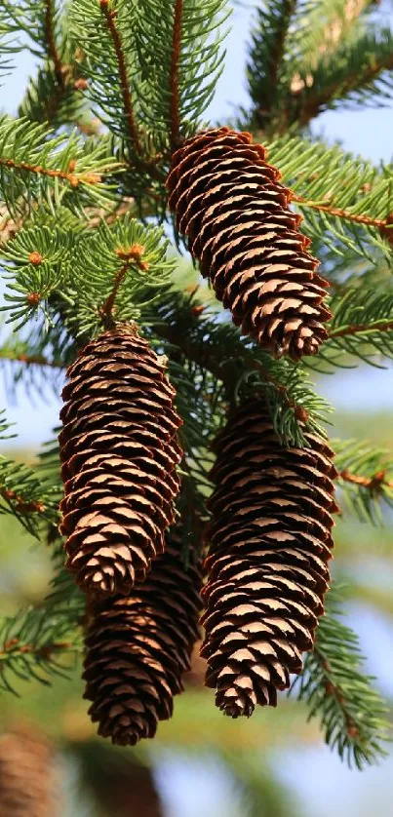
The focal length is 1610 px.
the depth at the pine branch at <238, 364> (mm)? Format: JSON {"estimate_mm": 664}
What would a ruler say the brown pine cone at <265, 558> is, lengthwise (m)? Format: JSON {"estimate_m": 0.115}
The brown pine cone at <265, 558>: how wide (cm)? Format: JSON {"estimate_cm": 4.3}
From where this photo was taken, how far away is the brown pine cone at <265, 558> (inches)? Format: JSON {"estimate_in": 23.3}
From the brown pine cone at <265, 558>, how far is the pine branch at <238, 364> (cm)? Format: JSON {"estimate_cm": 10.3}
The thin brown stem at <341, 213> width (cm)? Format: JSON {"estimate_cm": 0.3}
